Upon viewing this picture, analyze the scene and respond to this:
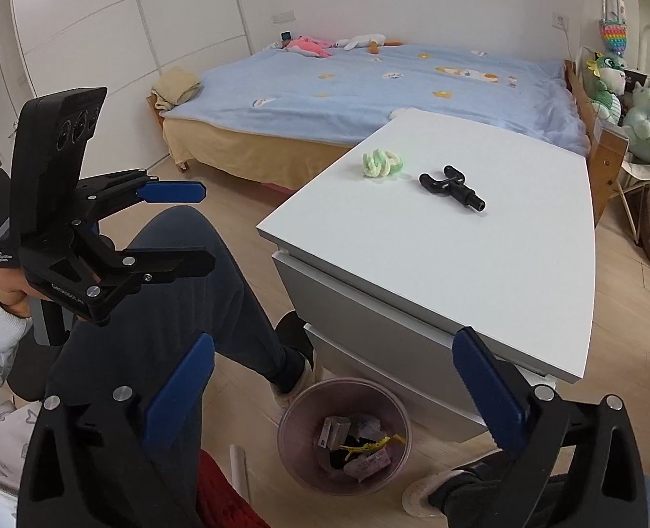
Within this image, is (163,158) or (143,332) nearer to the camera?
(143,332)

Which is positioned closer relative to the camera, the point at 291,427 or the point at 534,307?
the point at 534,307

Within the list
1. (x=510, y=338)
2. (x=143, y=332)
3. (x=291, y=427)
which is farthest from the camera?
(x=291, y=427)

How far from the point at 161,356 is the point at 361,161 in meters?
0.338

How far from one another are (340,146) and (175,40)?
6.322ft

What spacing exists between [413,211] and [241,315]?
0.874 feet

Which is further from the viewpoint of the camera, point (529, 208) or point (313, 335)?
point (313, 335)

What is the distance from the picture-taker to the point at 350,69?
1.106m

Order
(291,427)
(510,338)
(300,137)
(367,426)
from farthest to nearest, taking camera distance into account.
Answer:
(300,137) → (367,426) → (291,427) → (510,338)

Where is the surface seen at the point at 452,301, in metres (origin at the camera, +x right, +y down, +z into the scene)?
(0.101, 0.031, 0.214)

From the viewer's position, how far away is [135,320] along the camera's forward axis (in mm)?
227

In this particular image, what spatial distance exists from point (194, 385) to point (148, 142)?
7.411 ft

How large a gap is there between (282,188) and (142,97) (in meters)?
1.437

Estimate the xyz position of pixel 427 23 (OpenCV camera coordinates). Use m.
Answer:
(0.564, -1.321, 1.131)

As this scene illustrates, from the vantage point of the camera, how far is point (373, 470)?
0.438 metres

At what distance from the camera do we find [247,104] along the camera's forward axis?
90.1cm

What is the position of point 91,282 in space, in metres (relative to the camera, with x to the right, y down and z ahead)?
(-0.109, 0.010, 0.104)

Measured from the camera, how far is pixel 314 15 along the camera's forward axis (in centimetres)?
147.2

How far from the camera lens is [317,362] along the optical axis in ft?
2.284

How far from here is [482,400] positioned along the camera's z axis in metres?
0.080

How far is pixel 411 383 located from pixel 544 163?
36.6 cm

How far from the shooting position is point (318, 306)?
367 millimetres

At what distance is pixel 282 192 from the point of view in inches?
48.47
